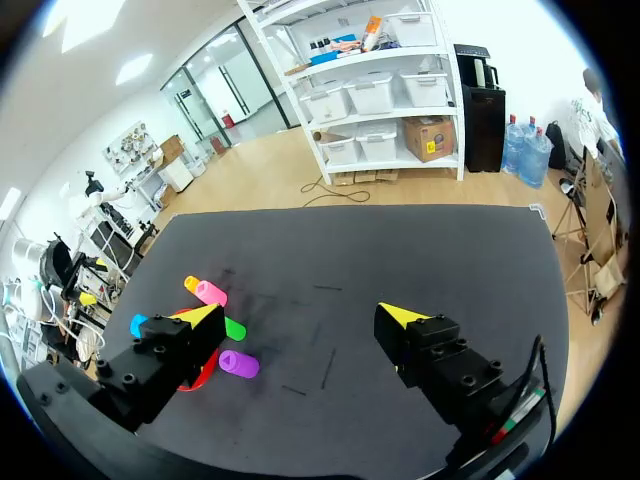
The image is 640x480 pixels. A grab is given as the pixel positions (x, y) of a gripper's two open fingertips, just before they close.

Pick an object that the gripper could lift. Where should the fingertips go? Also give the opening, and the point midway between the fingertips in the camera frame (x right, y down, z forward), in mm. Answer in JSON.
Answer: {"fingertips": [[237, 381], [246, 347]], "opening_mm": 56, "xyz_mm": [-93, 188, 250]}

